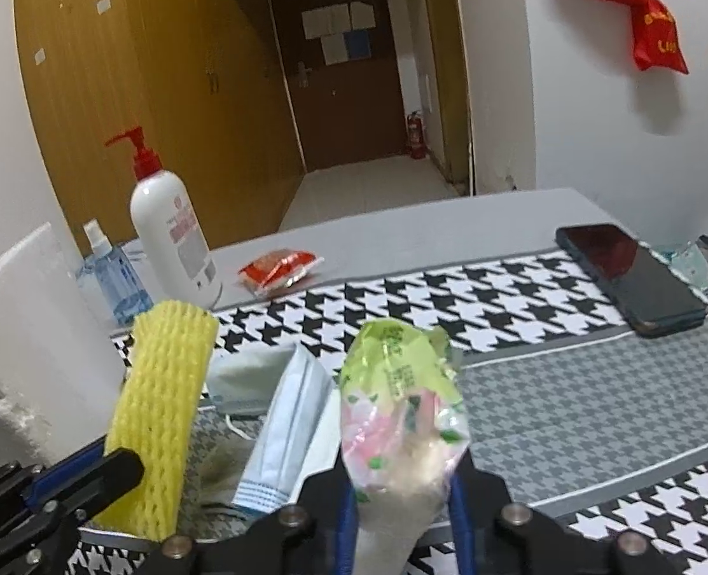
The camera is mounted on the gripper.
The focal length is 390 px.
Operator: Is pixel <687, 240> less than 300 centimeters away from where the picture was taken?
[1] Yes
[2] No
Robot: 1
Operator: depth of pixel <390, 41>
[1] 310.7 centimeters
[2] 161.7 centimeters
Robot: 1
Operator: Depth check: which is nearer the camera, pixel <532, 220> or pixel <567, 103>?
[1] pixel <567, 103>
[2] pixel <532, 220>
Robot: 2
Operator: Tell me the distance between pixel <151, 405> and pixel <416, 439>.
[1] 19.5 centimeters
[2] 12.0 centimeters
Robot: 2
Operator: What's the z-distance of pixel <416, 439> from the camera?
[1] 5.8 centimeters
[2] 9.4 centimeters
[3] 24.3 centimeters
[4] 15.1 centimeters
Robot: 2
